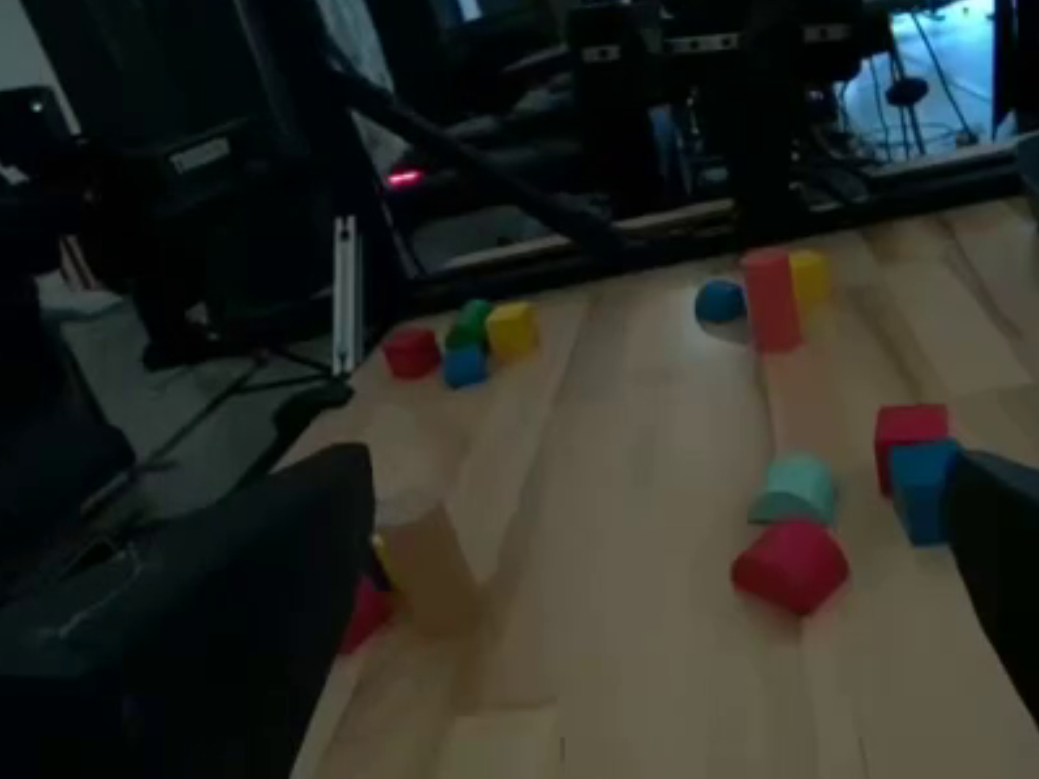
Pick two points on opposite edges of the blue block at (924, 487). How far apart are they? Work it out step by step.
Physical span ≈ 4.1 cm
Edges: (924, 444), (924, 545)
Span in the image = 545 - 444 = 101 px
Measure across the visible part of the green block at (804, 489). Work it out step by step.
Physical span ≈ 3.1 cm
Edges: (767, 488), (835, 490)
Span in the image = sqrt((835 - 767)^2 + (490 - 488)^2) = 68 px
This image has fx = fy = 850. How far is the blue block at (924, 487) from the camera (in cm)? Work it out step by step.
Distance = focal length * physical span / span in the image = 850 * 4.1 / 101 = 34.5 cm
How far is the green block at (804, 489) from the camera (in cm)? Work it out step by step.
Distance = focal length * physical span / span in the image = 850 * 3.1 / 68 = 38.8 cm
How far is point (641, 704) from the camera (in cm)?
30.8
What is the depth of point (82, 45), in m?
3.25
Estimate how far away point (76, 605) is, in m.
0.07
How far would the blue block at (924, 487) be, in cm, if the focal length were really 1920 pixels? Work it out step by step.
Distance = focal length * physical span / span in the image = 1920 * 4.1 / 101 = 77.9 cm
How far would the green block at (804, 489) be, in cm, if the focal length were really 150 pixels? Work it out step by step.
Distance = focal length * physical span / span in the image = 150 * 3.1 / 68 = 6.8 cm
